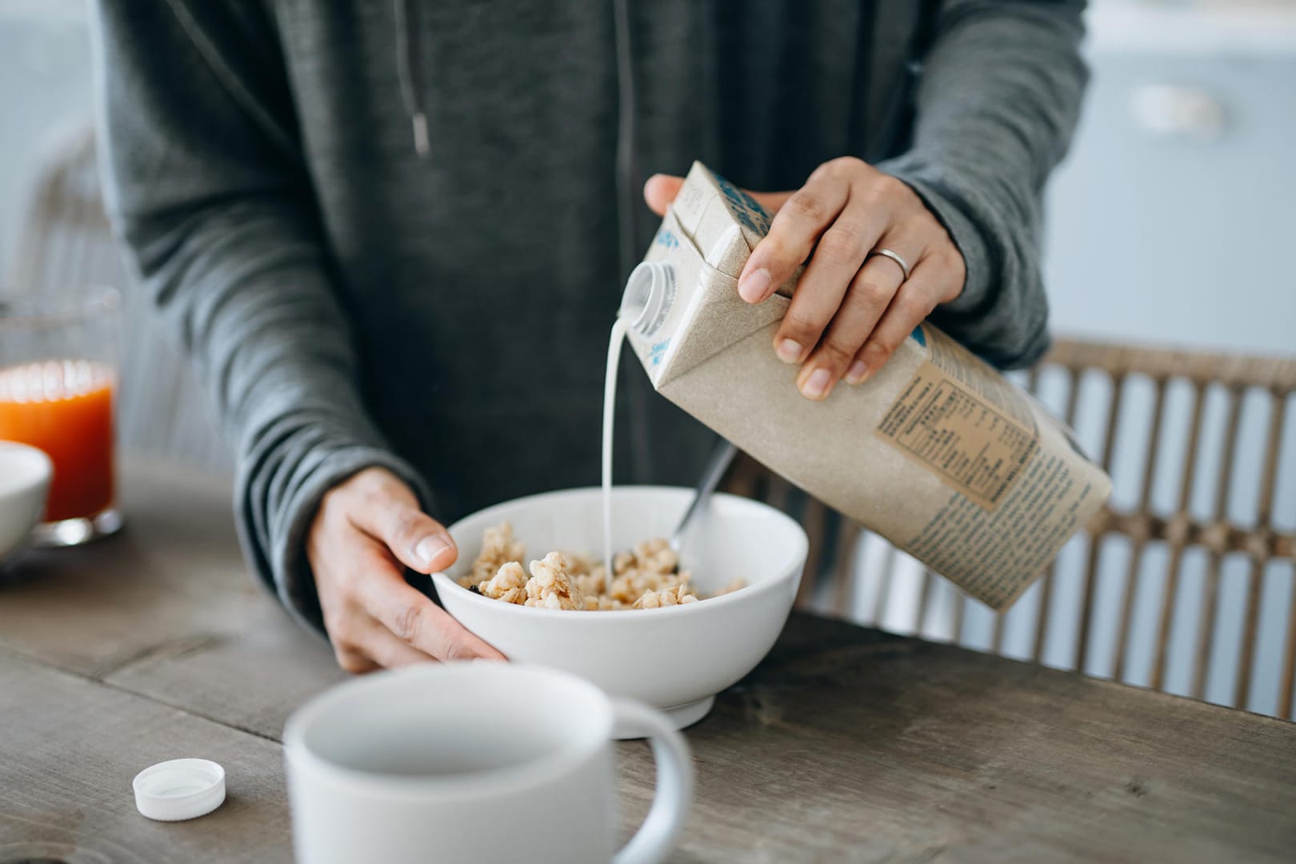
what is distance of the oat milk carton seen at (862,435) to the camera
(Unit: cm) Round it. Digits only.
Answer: 64
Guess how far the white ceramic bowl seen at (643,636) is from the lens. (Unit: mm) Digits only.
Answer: 605
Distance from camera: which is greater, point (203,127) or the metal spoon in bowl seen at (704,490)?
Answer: point (203,127)
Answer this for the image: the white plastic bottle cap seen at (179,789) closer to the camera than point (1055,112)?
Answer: Yes.
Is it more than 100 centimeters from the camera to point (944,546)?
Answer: No.
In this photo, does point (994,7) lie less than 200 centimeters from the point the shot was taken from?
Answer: Yes.
